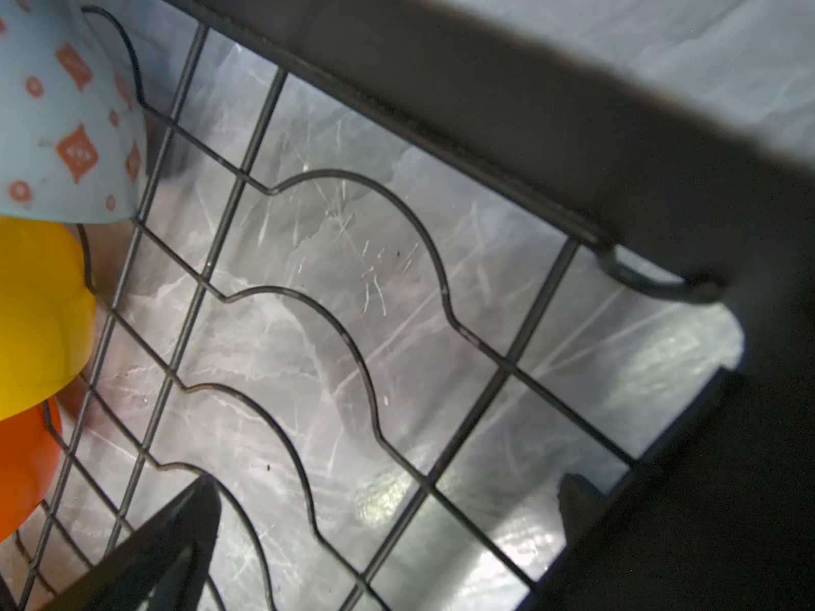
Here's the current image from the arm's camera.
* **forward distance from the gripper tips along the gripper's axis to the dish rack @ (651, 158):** 1.1 inches.
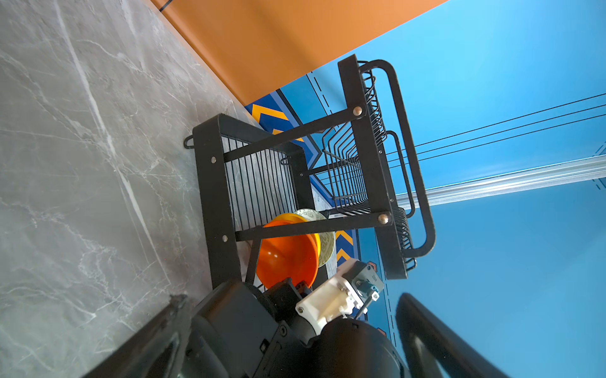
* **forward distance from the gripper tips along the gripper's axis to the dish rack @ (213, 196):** 7.4 inches.
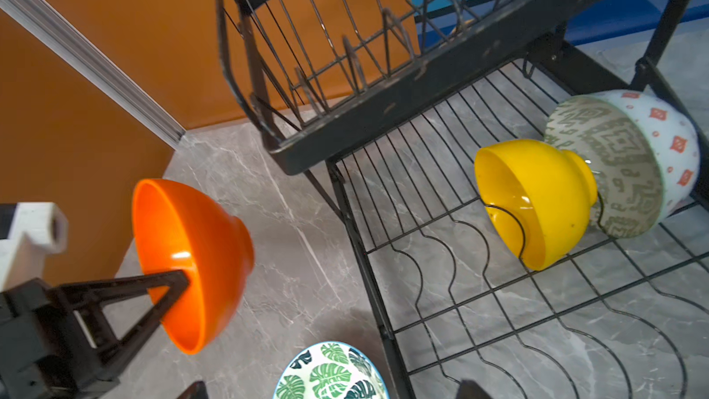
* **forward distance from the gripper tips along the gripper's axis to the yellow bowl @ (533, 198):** 5.5 inches.
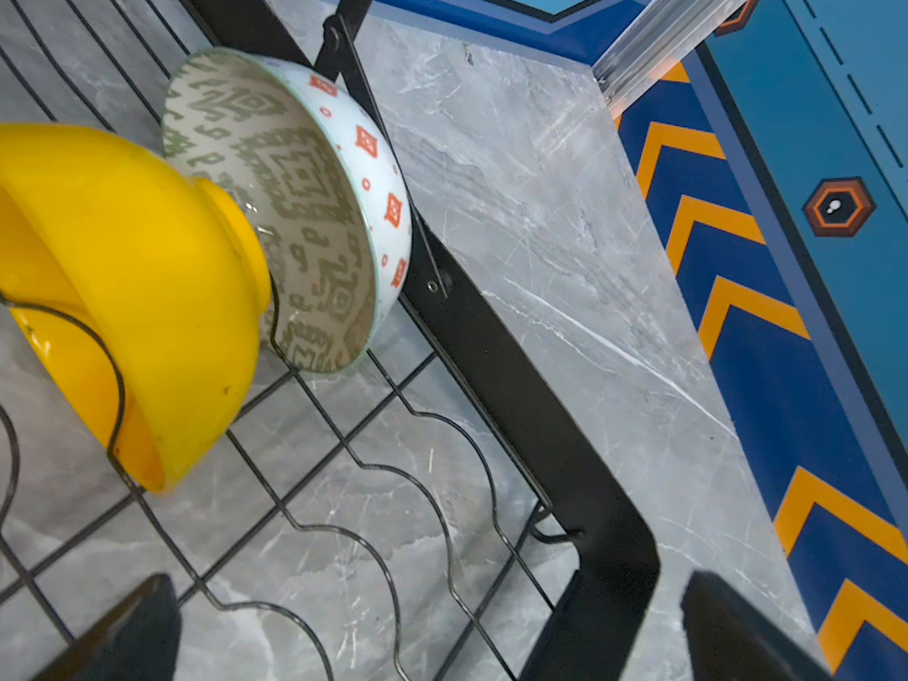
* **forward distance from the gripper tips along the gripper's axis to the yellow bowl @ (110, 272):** 1.9 inches.
